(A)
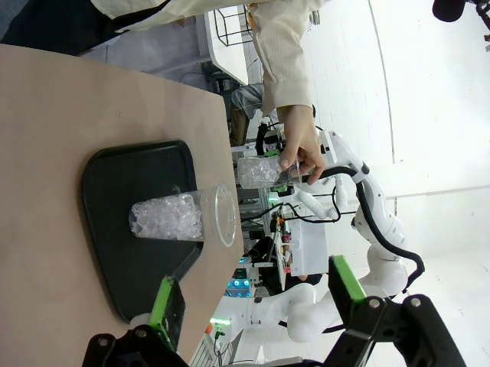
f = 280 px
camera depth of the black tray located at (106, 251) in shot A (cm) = 34
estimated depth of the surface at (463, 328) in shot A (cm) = 201
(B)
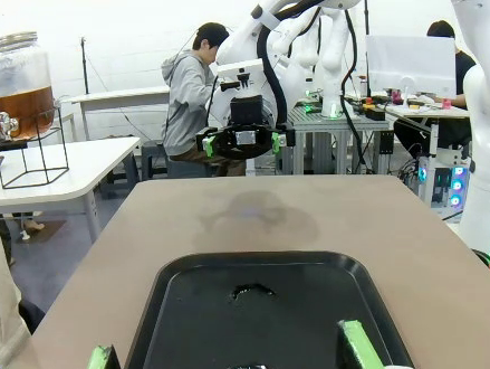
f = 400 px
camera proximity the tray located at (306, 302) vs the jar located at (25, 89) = tray
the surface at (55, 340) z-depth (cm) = 38
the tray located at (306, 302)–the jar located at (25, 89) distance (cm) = 79
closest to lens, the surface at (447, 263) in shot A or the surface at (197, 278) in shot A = surface at (197, 278) in shot A
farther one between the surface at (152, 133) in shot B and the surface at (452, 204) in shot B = surface at (152, 133) in shot B
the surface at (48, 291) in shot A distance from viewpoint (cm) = 23
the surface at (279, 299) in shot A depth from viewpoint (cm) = 93
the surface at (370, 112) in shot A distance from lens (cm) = 351
